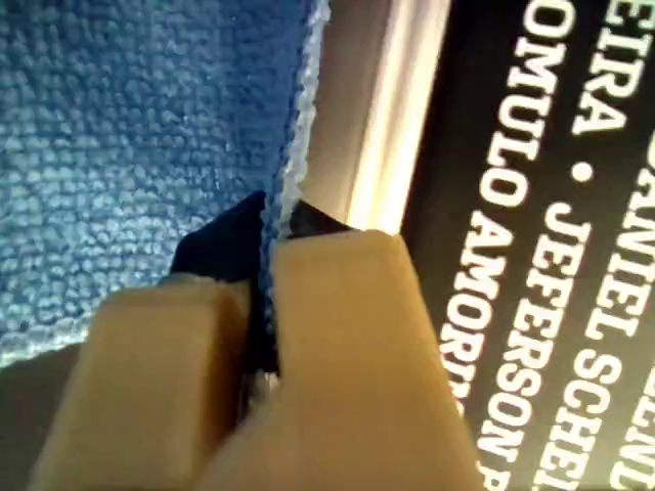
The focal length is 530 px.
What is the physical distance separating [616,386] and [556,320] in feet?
0.19

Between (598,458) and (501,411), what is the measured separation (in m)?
0.07

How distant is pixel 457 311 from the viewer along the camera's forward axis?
1.222 feet

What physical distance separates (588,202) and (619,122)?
1.97 inches

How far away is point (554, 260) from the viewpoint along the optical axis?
1.128ft

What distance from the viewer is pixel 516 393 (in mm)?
369

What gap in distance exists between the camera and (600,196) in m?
0.33

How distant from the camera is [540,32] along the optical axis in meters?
0.32

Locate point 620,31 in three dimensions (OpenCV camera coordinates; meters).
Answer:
(0.167, -0.136, 0.305)

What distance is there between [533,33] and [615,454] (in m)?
0.28

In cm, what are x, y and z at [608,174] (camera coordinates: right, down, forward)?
(16.9, -5.5, 32.3)

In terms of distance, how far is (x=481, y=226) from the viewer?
355 millimetres

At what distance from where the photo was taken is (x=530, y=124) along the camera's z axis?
332mm

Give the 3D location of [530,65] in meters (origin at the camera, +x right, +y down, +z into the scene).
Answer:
(0.122, -0.122, 0.326)

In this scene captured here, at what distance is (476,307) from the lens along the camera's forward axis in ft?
1.21

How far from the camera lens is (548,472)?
371 mm

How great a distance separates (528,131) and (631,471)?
0.23 meters

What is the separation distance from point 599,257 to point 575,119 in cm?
8.7
